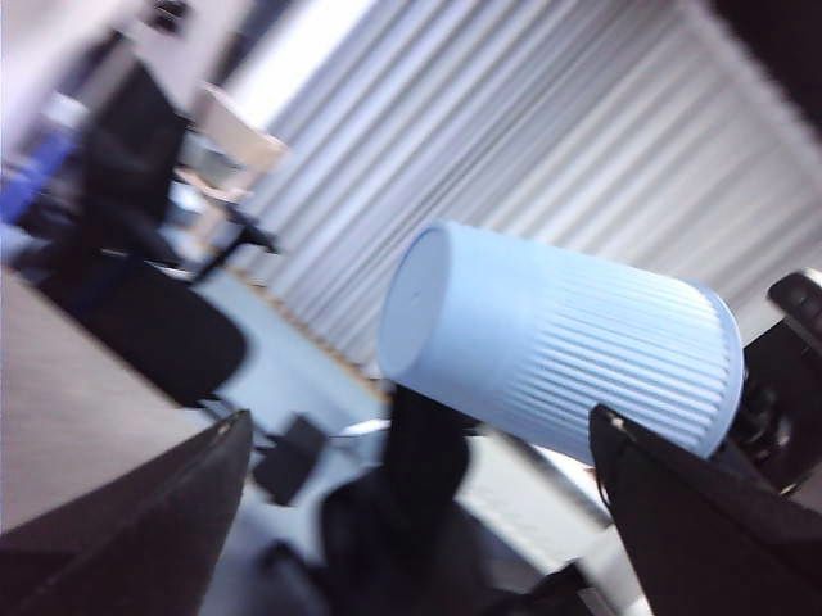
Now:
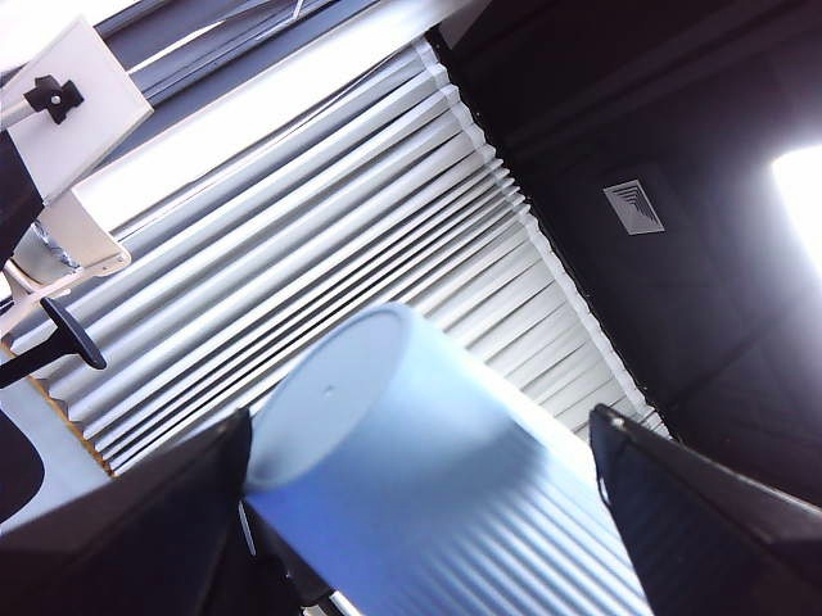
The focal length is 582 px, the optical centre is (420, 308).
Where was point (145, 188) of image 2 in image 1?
[279, 76]
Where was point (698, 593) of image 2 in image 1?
on the gripper
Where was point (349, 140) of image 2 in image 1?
out of view
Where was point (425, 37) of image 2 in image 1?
out of view
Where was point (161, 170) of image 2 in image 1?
[287, 54]
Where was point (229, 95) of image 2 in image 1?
out of view
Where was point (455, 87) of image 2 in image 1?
out of view
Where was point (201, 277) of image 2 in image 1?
[347, 154]
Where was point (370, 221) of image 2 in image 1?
[500, 55]
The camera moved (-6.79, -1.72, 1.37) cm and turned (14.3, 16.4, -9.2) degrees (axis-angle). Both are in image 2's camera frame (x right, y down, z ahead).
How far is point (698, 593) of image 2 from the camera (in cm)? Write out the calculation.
Same point in image 1: it moves with the camera, so can't triangulate
Estimated depth ≈ 9.3 cm
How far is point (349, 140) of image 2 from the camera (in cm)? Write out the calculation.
Same point in image 1: out of view, so can't triangulate
Estimated depth ≈ 292.4 cm
